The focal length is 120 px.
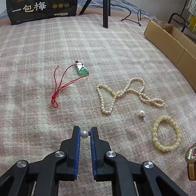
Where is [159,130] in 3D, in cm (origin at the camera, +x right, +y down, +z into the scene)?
(9.6, 4.8, 16.7)

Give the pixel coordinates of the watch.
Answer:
(193, 152)

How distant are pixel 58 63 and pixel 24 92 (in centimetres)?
7.9

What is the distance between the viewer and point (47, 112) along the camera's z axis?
0.15 metres

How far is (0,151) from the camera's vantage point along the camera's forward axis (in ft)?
0.34

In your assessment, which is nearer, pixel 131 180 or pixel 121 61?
pixel 131 180

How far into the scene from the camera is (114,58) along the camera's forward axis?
0.24m

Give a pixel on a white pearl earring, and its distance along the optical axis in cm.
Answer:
(83, 134), 11.9 cm

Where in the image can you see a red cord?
[54, 100]

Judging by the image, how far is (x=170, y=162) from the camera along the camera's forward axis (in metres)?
0.14

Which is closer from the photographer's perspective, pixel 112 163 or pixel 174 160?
pixel 112 163

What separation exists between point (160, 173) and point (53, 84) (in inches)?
6.68

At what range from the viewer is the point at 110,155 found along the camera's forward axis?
0.255ft

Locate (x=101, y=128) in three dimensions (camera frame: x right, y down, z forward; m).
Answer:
(0.005, 0.039, 0.152)

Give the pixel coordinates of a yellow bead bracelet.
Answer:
[152, 133]

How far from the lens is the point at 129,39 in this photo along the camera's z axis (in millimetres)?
305

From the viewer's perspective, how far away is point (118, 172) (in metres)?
0.06

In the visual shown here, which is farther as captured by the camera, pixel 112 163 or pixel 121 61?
pixel 121 61

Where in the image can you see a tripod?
[106,3]

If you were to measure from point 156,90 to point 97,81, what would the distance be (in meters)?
0.11

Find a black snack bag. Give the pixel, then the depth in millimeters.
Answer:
(41, 1), 266 millimeters

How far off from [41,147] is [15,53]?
199 mm

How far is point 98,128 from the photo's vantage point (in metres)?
0.15
